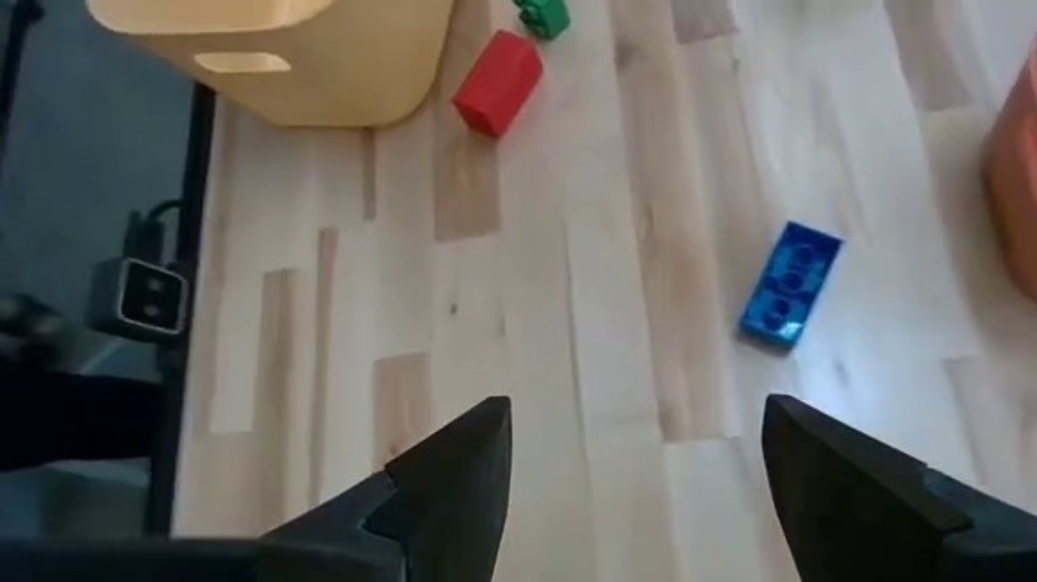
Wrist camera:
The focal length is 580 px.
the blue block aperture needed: 1.2 inches
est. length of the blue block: 2.6 inches
